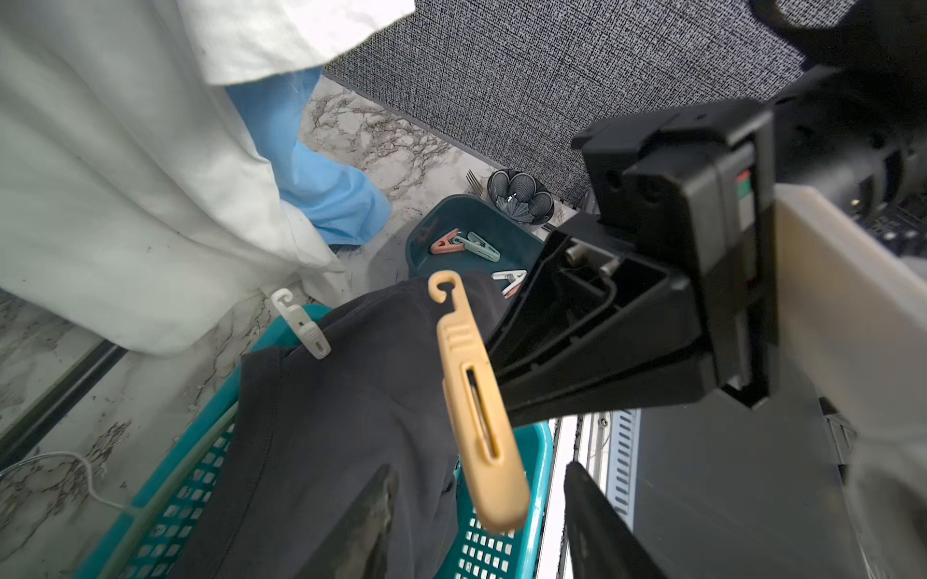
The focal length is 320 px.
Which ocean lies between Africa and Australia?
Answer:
The Indian Ocean
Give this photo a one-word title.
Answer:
Laundry
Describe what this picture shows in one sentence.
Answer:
A beige plastic clothespin with a hooked end is seen up close near a black robot gripper, above a teal basket with dark cloth in it, with white and blue fabric hanging nearby.
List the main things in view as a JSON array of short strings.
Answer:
["clothespins", "teal basket", "dark grey cloth", "white fabric", "blue fabric", "dark teal bin", "black robot gripper", "grey woven-textured surface", "marble-patterned surface"]
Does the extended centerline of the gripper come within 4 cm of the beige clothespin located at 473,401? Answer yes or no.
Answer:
yes
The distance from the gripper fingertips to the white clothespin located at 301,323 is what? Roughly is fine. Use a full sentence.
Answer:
The Euclidean distance from the gripper fingertips to the white clothespin located at 301,323 is 20 cm.
